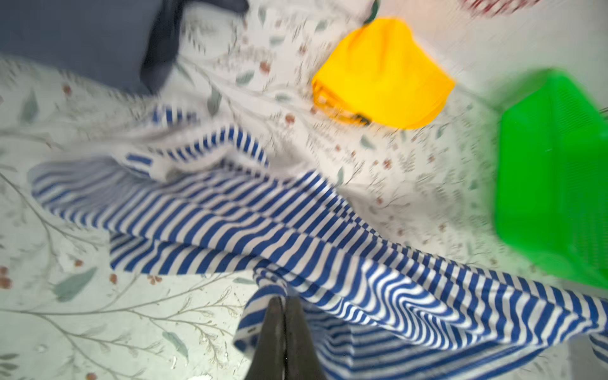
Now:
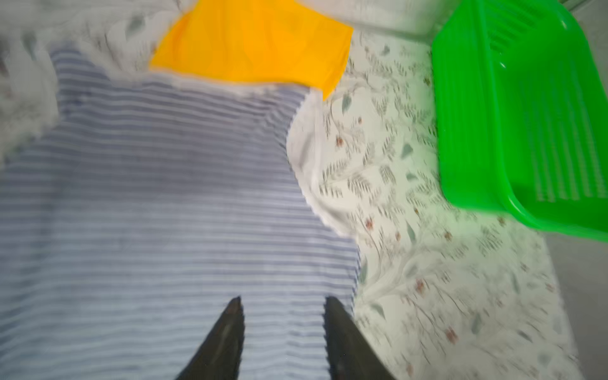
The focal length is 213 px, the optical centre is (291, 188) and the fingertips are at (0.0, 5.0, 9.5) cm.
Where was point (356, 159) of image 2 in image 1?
[440, 177]
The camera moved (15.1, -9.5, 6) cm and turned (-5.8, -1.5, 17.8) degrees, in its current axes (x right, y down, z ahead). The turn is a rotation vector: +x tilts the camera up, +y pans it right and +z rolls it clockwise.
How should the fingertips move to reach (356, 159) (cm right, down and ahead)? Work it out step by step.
In image 1: (440, 177)
Lens distortion: small
With the camera's turn undone = (440, 177) rotated by (5.8, 1.5, -17.8) degrees = (437, 107)
Parallax in x = 437 - 356 = 81 px
Pixels from centre = 437 - 291 = 146 px
Depth = (focal length × move right - pixels from centre × move ahead) / parallax = (213 × 15.1 - 146 × 6) / 81 = (3216.3 - 876) / 81 = 2340.3 / 81 = 28.9 cm
Right of the camera ≈ 8.9 cm
Down from the camera ≈ -3.6 cm
From the fingertips = (right, down, depth) - fingertips = (8.9, -3.6, 28.9) - (0.0, 5.0, 9.5) = (8.9, -8.6, 19.4) cm
Between the fingers? no
